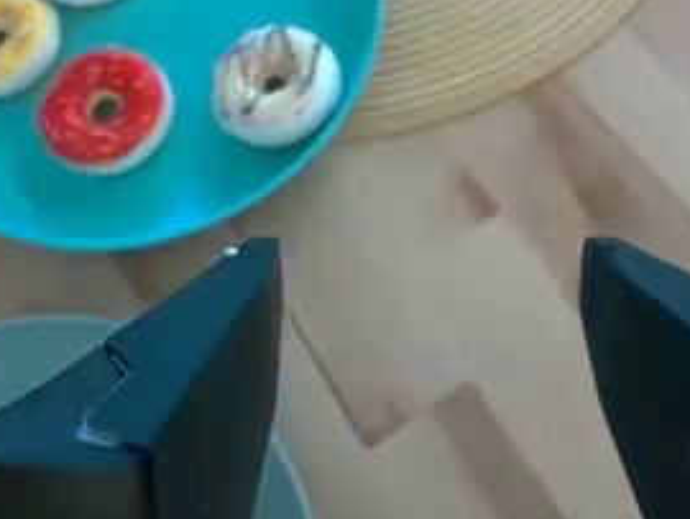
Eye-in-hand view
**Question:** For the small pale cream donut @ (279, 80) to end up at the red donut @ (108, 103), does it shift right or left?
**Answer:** left

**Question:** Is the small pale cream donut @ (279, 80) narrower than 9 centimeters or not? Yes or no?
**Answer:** yes

